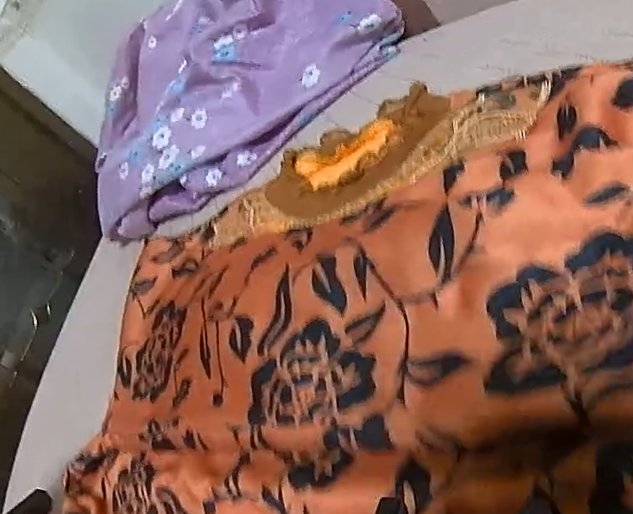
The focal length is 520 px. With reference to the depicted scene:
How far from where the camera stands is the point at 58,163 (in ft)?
3.731

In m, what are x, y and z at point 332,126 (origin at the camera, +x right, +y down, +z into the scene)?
(0.009, -0.117, 0.453)

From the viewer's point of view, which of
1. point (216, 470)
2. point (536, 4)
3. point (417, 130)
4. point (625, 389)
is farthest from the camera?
point (536, 4)

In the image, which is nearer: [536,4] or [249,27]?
[536,4]

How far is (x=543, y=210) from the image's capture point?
187mm

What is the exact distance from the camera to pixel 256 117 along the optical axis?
507 millimetres

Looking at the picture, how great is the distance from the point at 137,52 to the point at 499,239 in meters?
0.828

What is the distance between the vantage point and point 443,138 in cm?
29.7

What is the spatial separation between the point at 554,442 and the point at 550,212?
9.1 cm

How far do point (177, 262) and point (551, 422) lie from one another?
1.119 feet

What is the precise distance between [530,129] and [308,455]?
0.199m

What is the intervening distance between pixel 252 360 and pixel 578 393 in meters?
0.165

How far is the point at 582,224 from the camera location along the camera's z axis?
0.179 m

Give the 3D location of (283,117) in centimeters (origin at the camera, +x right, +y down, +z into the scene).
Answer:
(-3.8, -13.7, 49.5)

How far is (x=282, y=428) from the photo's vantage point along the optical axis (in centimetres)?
21.6

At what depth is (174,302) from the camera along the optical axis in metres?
0.374

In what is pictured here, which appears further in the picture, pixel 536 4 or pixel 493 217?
pixel 536 4

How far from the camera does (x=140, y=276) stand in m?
0.427

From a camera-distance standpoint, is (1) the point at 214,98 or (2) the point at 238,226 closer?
(2) the point at 238,226

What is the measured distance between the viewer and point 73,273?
3.689 feet

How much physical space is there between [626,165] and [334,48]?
378 mm

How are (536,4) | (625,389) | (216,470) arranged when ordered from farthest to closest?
(536,4) > (216,470) > (625,389)

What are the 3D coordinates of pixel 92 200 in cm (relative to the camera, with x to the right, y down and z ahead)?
(-56.0, -16.4, 119.2)
